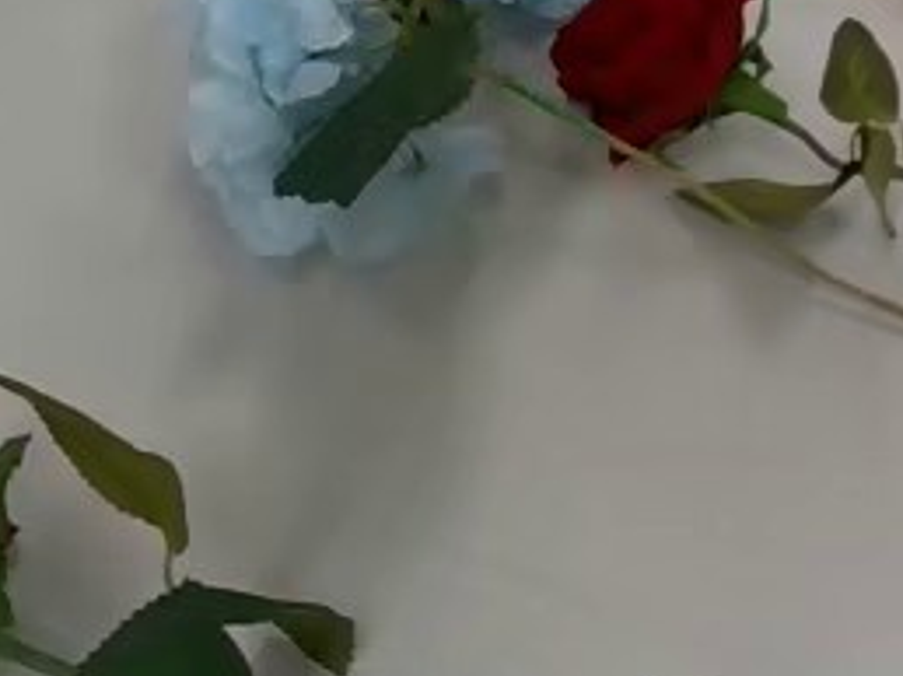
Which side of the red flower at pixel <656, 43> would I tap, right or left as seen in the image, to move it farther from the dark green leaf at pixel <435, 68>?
Left
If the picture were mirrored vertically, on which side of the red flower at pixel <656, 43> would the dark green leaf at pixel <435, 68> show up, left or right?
Left
